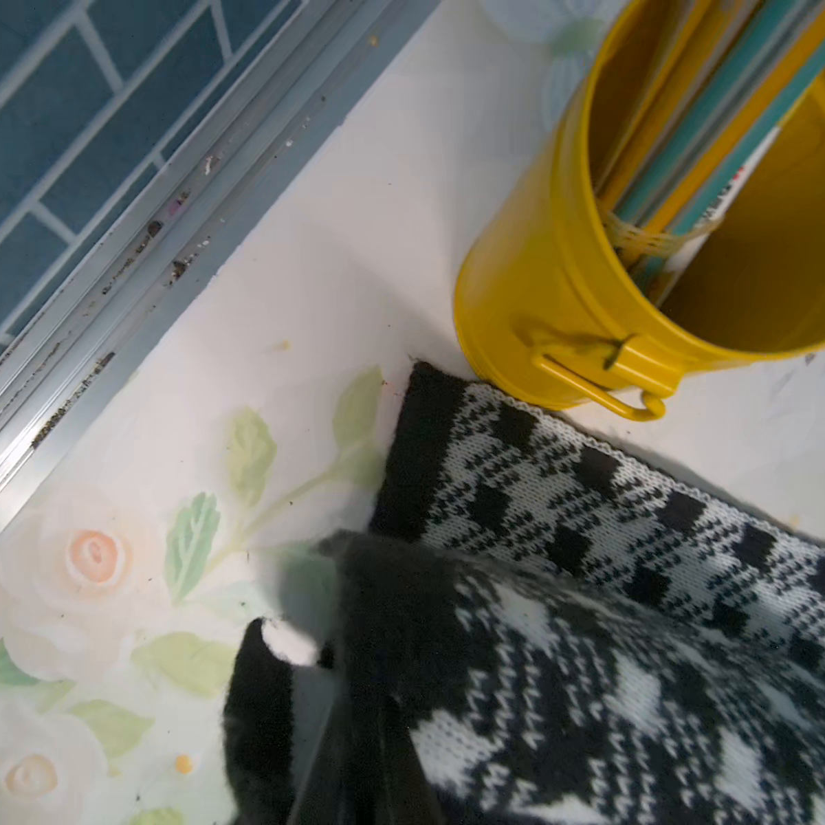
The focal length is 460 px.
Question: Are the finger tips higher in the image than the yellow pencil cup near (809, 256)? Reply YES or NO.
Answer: NO.

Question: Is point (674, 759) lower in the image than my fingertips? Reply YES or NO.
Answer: YES.

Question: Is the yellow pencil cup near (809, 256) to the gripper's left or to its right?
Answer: right

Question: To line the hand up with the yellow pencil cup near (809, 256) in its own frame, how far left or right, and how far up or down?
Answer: Right: 134 mm, then up: 72 mm.

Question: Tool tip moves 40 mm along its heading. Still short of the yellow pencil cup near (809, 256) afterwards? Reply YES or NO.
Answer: YES.

